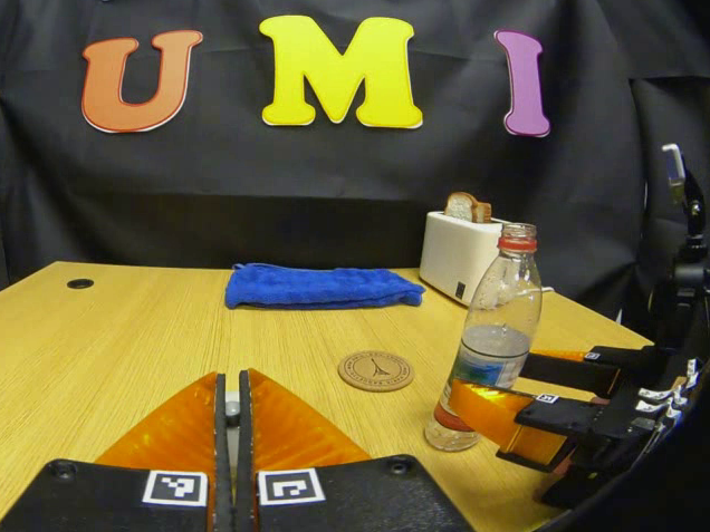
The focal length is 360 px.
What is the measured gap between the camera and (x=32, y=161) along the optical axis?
55.9cm

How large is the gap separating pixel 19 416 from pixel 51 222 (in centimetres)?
67.5

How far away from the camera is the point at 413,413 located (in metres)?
0.34

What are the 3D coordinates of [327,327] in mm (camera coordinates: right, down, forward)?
(-37, 101, 516)

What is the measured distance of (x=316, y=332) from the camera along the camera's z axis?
1.628ft

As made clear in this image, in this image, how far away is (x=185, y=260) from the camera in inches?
27.62

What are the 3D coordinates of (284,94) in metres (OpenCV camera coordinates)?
(-0.124, -0.399, 0.645)

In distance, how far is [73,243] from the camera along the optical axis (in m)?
0.65

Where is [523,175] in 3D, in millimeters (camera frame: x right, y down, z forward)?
(413, -216, 754)

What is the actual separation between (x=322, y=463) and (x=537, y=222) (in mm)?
858

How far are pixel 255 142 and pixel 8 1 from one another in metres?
0.90

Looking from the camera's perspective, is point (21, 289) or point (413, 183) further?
point (413, 183)

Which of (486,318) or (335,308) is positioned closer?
(486,318)

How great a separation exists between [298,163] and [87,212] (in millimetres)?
498

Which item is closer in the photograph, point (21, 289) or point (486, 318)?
point (486, 318)

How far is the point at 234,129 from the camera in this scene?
0.64 meters

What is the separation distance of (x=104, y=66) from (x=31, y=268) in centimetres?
62.6

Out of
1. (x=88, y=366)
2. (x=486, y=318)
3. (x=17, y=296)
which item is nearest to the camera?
(x=486, y=318)

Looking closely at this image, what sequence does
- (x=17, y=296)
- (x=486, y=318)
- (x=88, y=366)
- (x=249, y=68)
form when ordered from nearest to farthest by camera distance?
(x=486, y=318) < (x=88, y=366) < (x=17, y=296) < (x=249, y=68)

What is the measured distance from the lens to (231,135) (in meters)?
0.65

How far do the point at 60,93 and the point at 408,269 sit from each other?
0.95 meters

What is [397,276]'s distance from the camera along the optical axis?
0.70m

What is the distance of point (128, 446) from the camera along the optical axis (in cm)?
8.1
